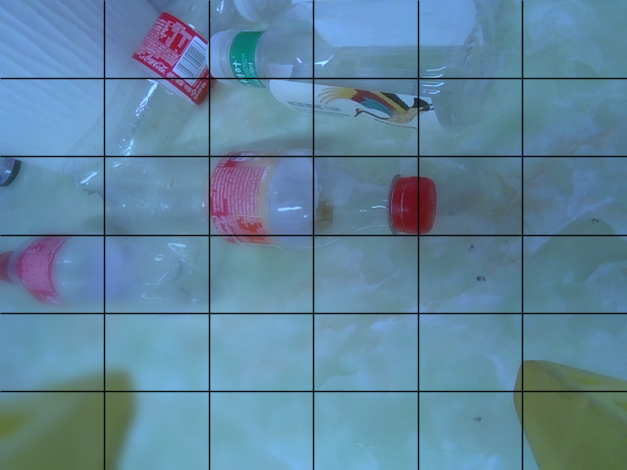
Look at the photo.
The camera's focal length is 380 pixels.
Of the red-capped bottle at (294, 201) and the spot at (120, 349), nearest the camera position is the red-capped bottle at (294, 201).
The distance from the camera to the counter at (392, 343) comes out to 219 mm.
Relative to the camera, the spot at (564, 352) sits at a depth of 182 mm.
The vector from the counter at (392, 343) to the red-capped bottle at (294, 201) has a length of 98 mm.
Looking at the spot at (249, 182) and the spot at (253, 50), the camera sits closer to the spot at (249, 182).
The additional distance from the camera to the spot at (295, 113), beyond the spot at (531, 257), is 99 mm.
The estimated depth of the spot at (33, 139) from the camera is 353 mm.
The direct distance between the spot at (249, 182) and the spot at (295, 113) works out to 107 mm.
